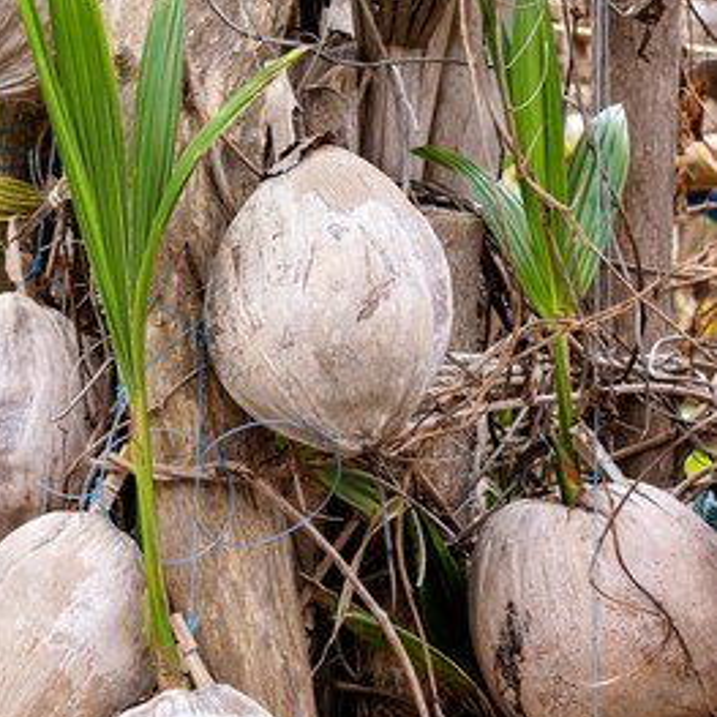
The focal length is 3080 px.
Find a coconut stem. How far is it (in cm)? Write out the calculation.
Pixel: (151, 541)
Endpoints: (137, 391), (167, 682)
Span in the image = √((167 - 137)² + (682 - 391)²) = 293 px
Actual span ≈ 21.9 cm
Distance from the camera = focal length · actual span / span in the image = 3080 · 21.9 / 293 = 230.2 cm
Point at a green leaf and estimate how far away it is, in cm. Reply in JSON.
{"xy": [156, 110], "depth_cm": 229.0}
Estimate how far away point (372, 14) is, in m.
2.693
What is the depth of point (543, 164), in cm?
258.6
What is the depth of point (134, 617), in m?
2.330
